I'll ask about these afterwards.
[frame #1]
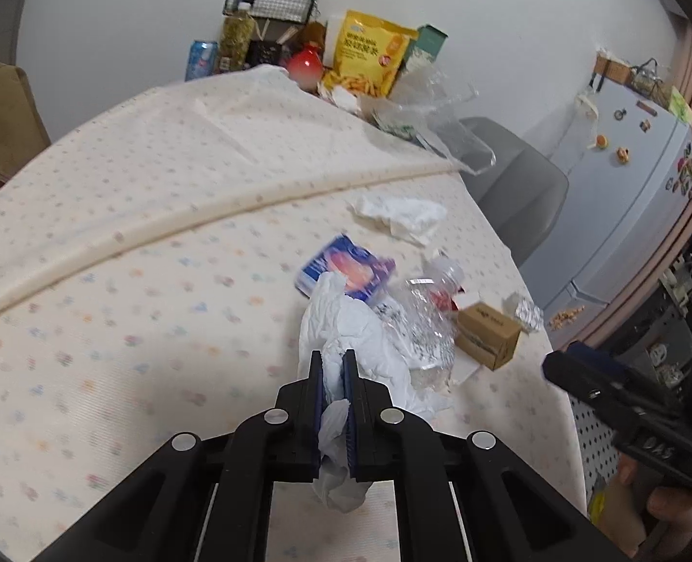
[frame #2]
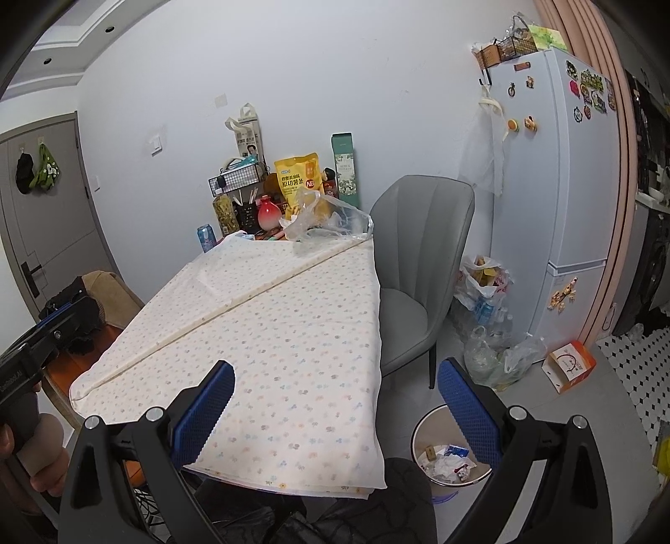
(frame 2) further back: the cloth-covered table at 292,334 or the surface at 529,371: the surface at 529,371
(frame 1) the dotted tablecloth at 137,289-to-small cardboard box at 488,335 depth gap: 0.027 m
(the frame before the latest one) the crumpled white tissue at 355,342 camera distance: 0.128 m
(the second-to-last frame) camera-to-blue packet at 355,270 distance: 0.225 m
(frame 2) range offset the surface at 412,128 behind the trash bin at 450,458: 0.383 m
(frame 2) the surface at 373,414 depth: 0.316 m
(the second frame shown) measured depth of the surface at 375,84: 0.906 m
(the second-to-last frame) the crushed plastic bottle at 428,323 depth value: 0.205 m
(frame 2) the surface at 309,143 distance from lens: 1.079 m
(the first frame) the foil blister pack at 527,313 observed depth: 0.276 m
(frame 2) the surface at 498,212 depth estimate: 1.081 m
